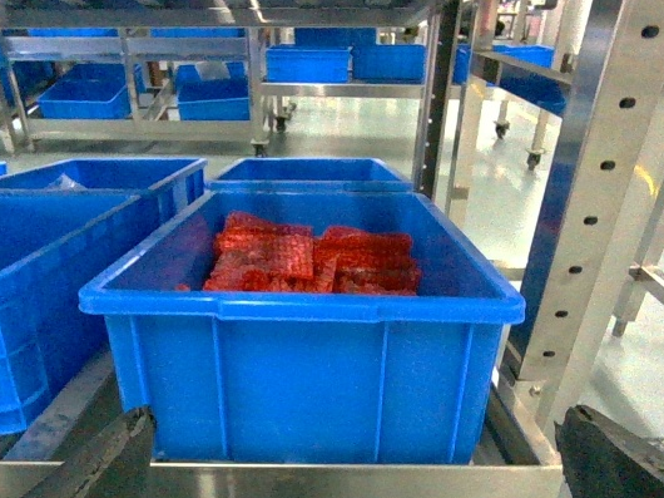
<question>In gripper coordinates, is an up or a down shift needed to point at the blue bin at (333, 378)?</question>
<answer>down</answer>
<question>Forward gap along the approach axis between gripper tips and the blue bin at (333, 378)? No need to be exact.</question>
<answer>25cm</answer>
